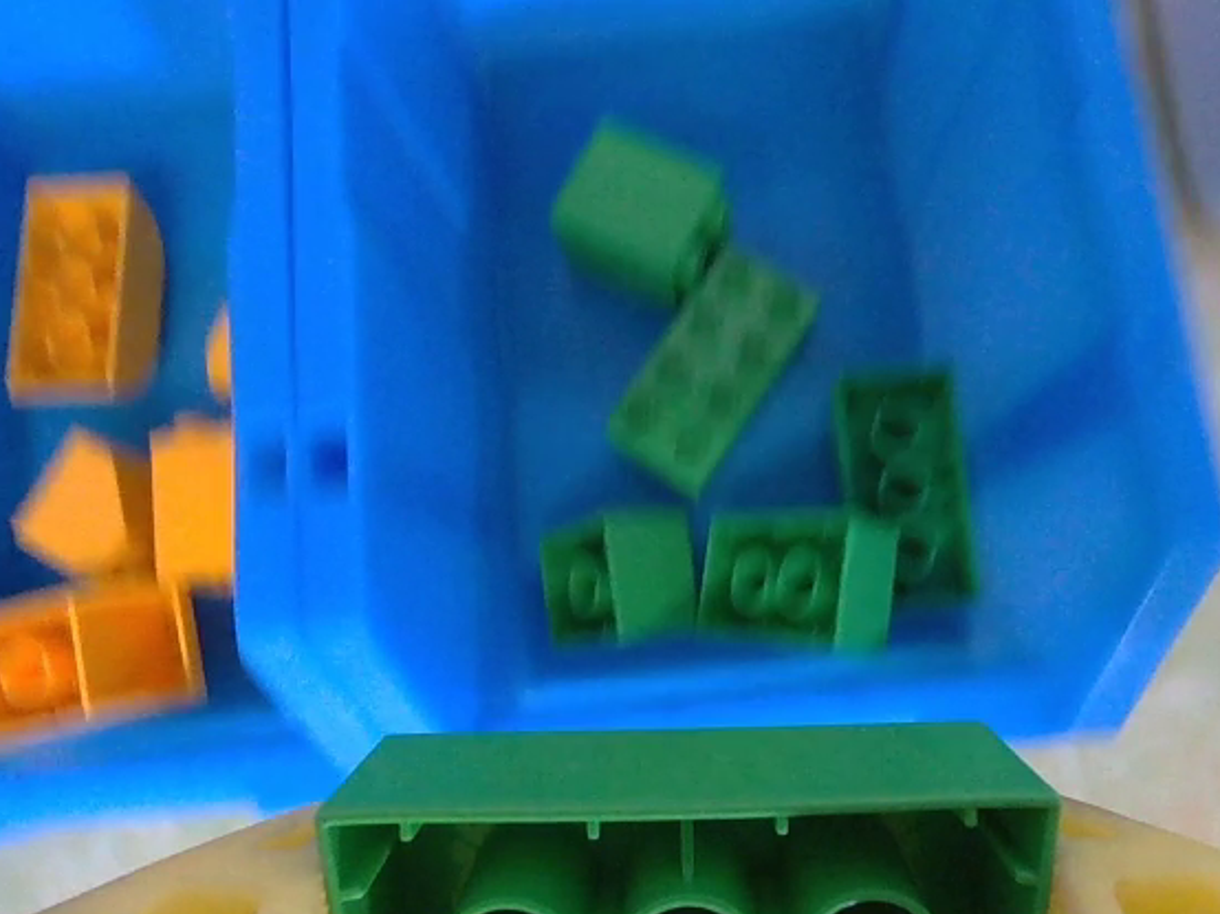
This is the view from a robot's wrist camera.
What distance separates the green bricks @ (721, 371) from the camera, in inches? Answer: 9.3 inches
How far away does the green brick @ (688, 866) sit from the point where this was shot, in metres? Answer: 0.072 metres
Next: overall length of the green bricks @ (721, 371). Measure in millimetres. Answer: 67 millimetres
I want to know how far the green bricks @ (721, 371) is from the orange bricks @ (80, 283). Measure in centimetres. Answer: 19.3 centimetres
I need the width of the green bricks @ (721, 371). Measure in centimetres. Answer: 3.3 centimetres
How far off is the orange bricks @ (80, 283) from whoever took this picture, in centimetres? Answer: 25.3 centimetres
